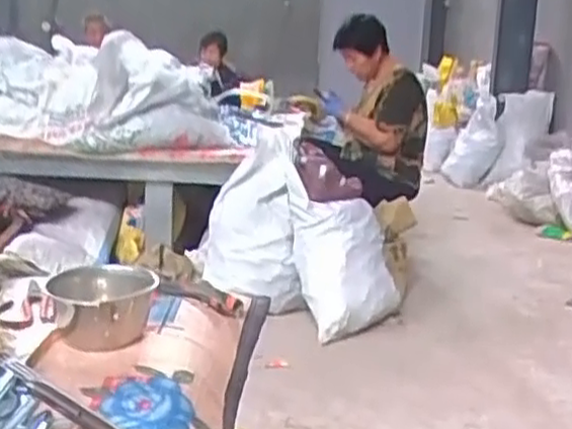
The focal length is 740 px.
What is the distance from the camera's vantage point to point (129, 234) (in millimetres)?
2648

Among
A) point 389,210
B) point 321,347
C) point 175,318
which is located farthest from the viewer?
point 389,210

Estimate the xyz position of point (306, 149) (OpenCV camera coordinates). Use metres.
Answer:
(0.069, -0.224, 2.553)

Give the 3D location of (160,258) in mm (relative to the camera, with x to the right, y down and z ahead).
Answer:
(-428, 150, 2523)

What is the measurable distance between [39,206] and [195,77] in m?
0.768

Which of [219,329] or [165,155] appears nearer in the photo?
[219,329]

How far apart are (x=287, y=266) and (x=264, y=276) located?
0.090m

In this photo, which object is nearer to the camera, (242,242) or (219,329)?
(219,329)

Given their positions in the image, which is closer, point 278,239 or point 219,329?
point 219,329

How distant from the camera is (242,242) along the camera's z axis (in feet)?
7.839

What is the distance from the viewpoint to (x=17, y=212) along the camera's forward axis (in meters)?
2.471

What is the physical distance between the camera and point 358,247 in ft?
7.816

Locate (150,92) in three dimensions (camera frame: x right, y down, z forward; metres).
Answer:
(-0.467, -0.420, 2.549)

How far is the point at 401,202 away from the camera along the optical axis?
9.502ft

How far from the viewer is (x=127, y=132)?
2.489m

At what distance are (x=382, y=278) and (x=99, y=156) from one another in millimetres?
1014

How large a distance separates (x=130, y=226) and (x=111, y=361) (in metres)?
1.952

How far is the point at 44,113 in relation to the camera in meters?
2.495

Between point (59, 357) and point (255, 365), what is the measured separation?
1319mm

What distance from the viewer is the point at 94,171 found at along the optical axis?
2497 millimetres

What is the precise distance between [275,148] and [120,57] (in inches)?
23.41

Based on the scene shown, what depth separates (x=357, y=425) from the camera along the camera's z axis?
1782 millimetres

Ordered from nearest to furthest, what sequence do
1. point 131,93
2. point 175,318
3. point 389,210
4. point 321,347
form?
point 175,318, point 321,347, point 131,93, point 389,210
